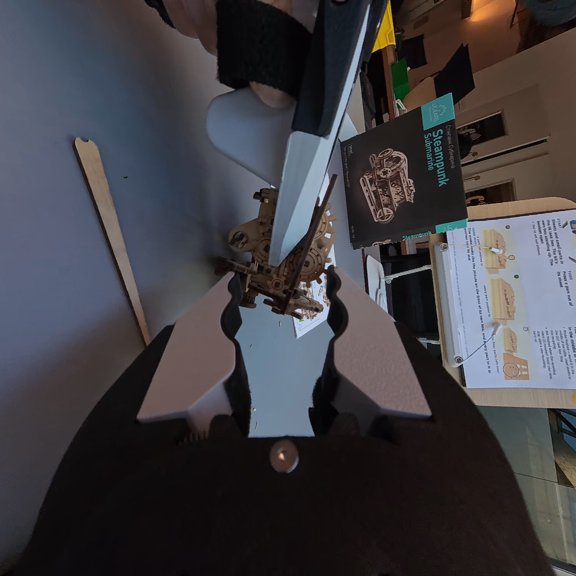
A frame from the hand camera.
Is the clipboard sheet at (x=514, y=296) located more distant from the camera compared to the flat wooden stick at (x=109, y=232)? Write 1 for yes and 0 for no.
1
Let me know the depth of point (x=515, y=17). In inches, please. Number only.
159.9
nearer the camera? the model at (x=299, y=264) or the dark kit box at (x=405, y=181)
model
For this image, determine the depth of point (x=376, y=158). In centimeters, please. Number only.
40.7
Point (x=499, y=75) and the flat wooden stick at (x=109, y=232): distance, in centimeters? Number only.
600.6
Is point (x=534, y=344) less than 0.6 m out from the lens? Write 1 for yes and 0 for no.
1
